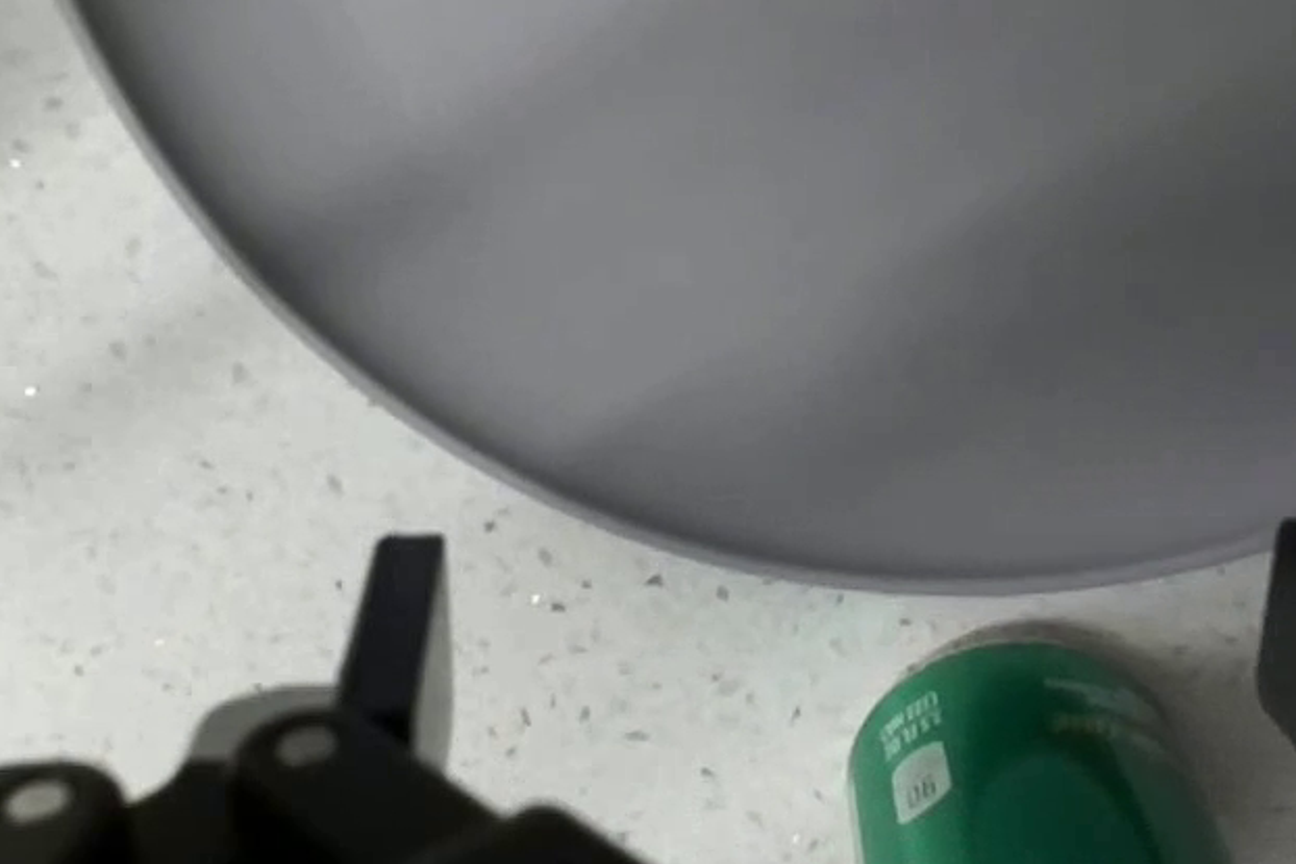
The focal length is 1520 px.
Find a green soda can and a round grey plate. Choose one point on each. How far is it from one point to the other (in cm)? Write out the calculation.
Green soda can: at (1017, 779), depth ~ 22.4 cm
Round grey plate: at (980, 123), depth ~ 22.1 cm
Gap in the image plane ~ 9.6 cm
Depth gap = 22.4 - 22.1 = 0.3 cm
Distance = sqrt(gap in the image plane**2 + depth gap**2) = sqrt(9.6**2 + 0.3**2) = 9.6 cm
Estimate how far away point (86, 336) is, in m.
0.247
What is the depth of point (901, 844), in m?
0.229
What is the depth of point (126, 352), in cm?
24.7
